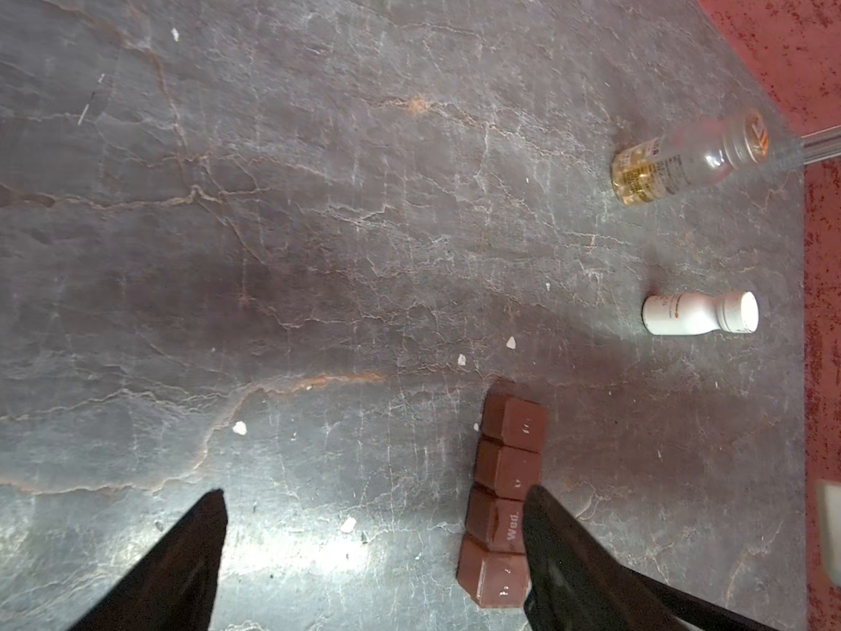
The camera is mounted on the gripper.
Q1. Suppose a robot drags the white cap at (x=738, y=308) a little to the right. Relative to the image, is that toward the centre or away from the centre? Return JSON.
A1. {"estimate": "away from the centre"}

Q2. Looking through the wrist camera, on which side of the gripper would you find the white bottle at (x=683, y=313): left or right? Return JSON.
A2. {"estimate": "right"}

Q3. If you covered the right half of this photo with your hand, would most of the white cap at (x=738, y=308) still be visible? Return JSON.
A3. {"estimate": "no"}

